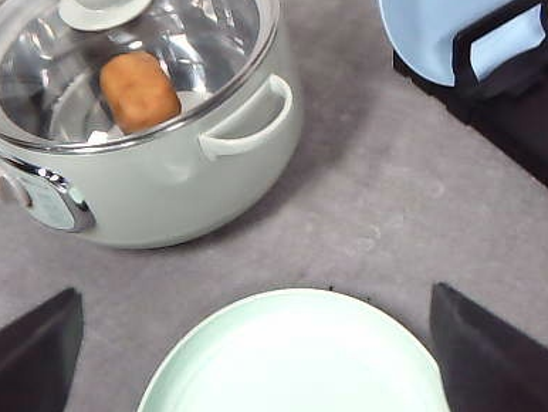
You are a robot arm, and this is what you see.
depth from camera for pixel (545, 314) About 0.435 metres.
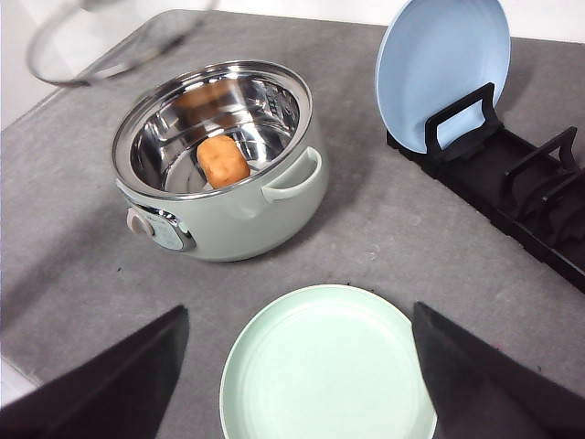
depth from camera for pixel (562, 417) About 0.069 metres.
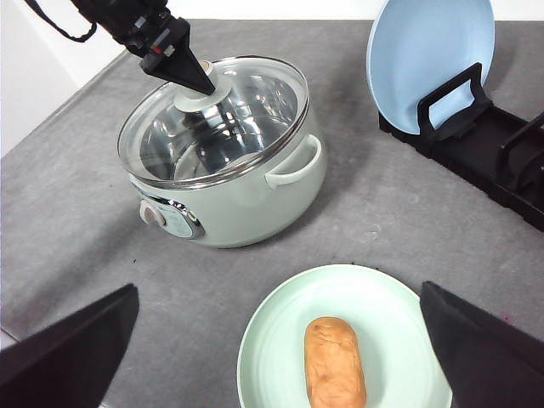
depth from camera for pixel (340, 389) About 0.324 metres.
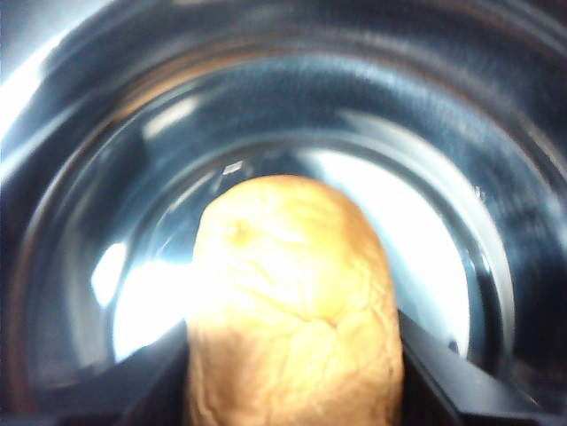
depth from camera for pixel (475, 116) About 0.121 metres.
